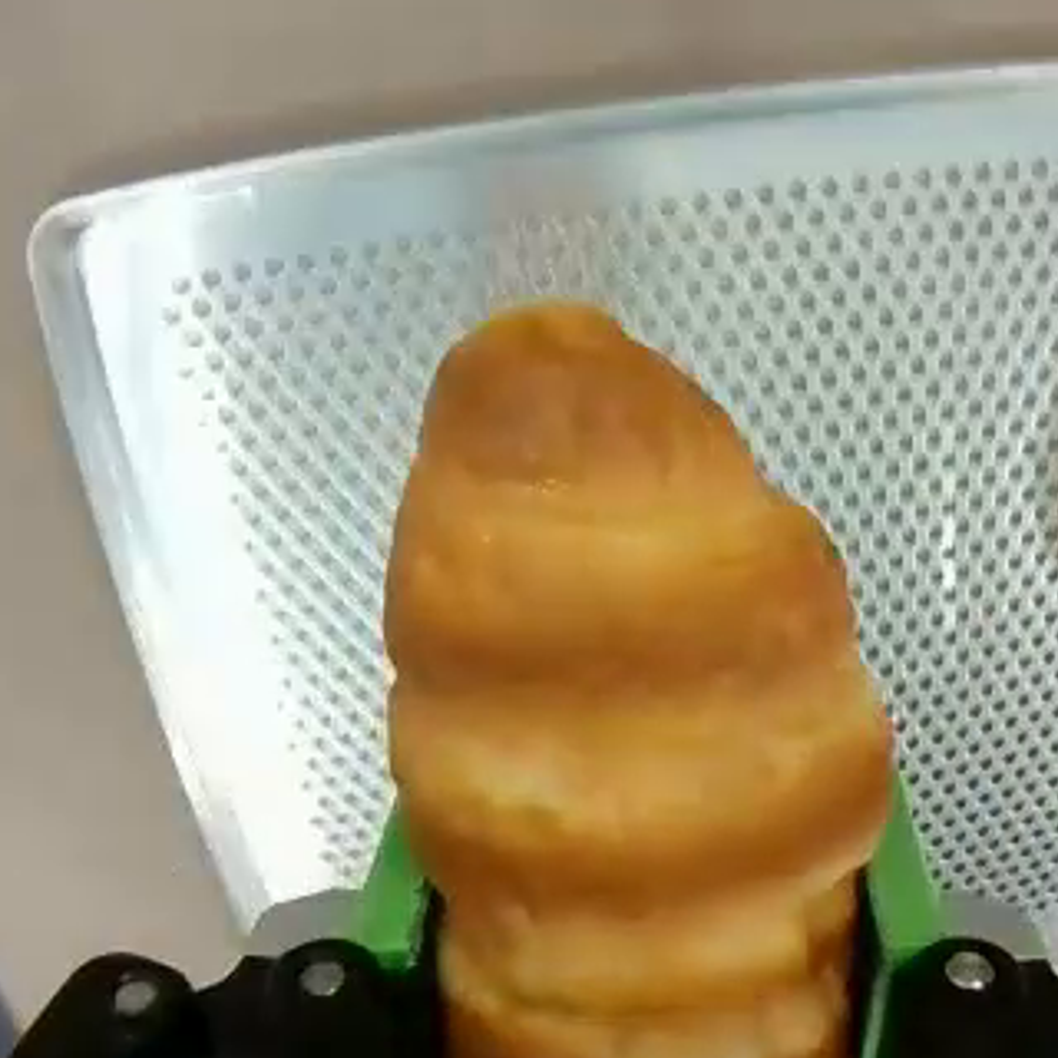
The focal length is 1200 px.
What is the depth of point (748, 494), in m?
0.11
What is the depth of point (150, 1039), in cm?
8.9
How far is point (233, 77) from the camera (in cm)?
26.2
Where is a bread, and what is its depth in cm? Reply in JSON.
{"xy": [636, 715], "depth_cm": 10.2}
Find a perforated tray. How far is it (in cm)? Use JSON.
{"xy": [924, 272], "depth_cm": 30.1}
